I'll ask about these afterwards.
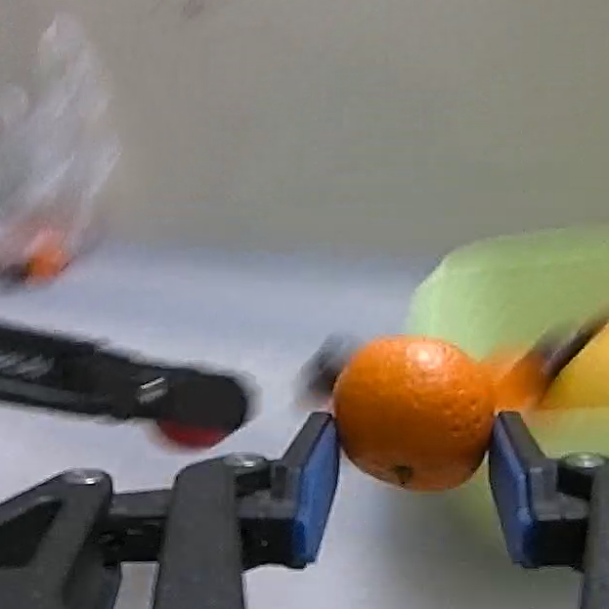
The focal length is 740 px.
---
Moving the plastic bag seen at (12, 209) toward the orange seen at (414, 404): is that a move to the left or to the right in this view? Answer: Right.
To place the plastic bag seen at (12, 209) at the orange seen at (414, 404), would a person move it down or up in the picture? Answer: Down.
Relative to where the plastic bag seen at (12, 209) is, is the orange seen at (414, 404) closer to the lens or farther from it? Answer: Closer.
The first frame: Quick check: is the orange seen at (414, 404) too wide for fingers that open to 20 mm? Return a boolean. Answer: True
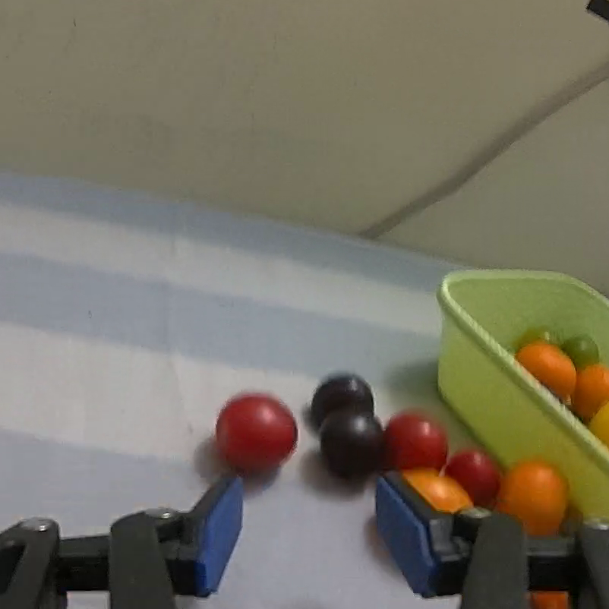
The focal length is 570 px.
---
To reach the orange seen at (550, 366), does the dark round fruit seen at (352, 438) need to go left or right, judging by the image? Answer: Right.
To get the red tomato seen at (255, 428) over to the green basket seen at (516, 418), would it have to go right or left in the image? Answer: Right.
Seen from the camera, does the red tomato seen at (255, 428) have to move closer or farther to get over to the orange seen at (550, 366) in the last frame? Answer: Farther.
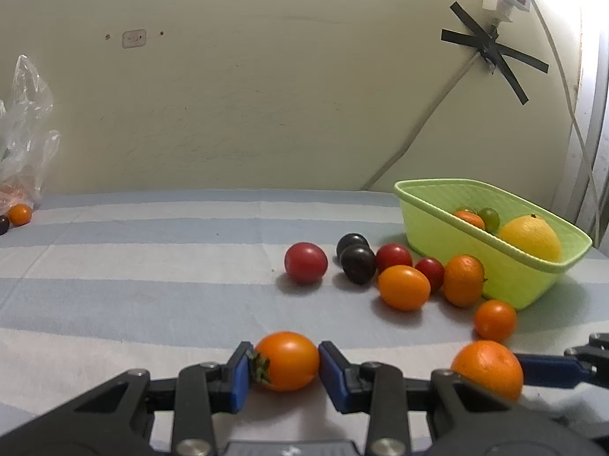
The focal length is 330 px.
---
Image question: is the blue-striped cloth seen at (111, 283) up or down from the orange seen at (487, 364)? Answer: Up.
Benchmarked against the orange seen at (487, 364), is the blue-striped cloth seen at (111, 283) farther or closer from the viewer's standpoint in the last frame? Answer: Farther.
